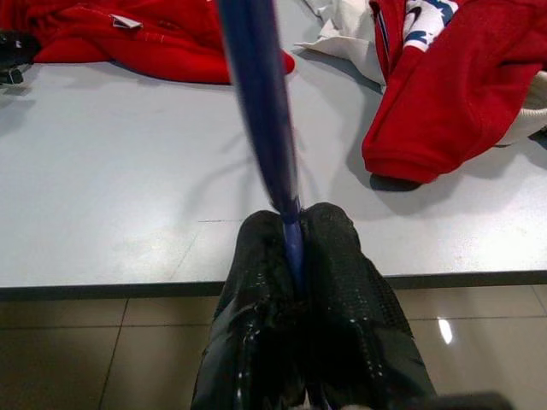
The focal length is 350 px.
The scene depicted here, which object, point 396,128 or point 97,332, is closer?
point 396,128

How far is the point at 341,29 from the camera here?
0.344 metres

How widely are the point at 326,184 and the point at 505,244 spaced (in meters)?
0.117

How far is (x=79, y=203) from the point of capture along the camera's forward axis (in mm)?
218

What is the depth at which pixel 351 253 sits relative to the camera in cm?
6.9

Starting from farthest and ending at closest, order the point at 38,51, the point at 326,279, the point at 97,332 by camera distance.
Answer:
the point at 97,332 > the point at 38,51 > the point at 326,279

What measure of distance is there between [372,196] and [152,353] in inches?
30.24

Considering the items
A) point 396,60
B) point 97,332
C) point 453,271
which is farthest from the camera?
point 97,332

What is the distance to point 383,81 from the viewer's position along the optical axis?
29.3 centimetres

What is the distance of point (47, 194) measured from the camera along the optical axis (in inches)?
8.68

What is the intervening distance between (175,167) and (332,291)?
0.202m

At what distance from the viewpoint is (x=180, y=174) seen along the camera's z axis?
0.239 meters

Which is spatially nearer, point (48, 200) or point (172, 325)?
point (48, 200)

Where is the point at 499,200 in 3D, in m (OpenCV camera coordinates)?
(0.154, -0.001, 0.233)

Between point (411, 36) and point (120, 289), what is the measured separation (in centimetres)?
26.0

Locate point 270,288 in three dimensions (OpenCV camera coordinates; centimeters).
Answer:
(-0.1, 1.6, 6.3)

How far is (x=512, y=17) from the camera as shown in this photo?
23.9 centimetres

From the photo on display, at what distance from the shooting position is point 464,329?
0.865 meters

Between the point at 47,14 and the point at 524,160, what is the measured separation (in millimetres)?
430

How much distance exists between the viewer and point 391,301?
0.206 ft

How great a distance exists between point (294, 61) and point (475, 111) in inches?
7.35

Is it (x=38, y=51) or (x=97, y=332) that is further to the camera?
(x=97, y=332)

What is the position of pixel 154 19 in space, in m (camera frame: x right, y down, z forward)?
(-0.107, -0.164, 0.308)
